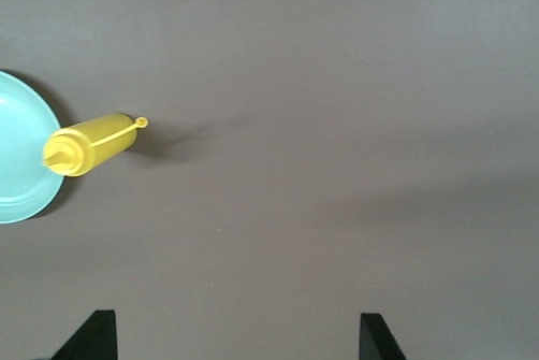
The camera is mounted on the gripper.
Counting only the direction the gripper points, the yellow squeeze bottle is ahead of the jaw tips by 230 millimetres.
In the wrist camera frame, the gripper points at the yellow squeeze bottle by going up.
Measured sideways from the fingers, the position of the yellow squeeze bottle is 162 millimetres to the left.
